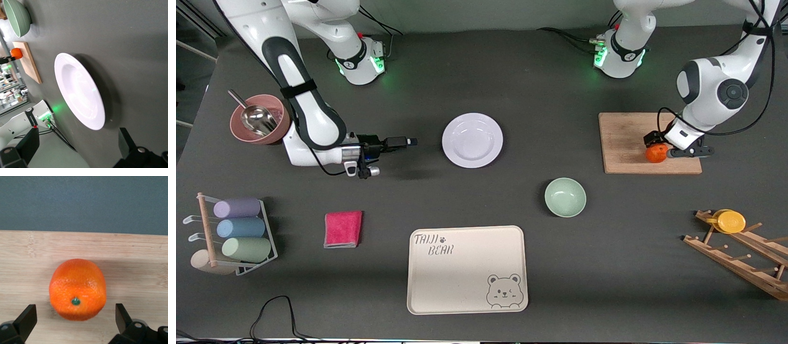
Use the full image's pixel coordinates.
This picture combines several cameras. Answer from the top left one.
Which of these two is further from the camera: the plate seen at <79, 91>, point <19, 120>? Farther: point <19, 120>
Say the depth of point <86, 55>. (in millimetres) About 308 millimetres.
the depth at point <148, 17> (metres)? The camera is 0.166 metres from point <148, 17>.
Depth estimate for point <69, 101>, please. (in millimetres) I'd estimate 440 millimetres.
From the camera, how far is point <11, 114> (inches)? Estimated at 51.2 inches.
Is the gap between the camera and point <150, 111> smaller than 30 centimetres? Yes.
